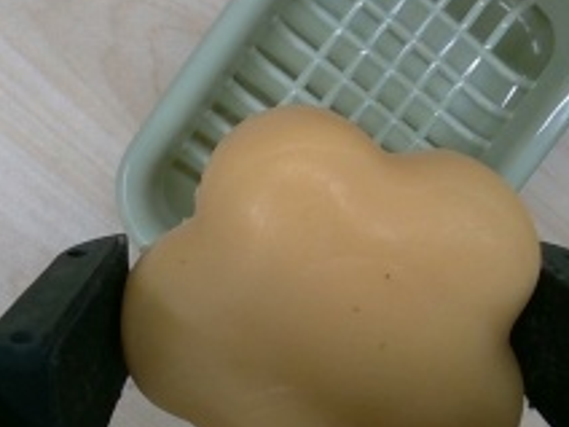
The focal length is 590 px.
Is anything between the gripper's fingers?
Yes
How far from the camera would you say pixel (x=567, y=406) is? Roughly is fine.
77 millimeters
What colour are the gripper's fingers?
Black
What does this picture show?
A gripper holds a pale orange, flower-shaped object that looks like soap near a pale green slatted dish on a light wood-look surface.
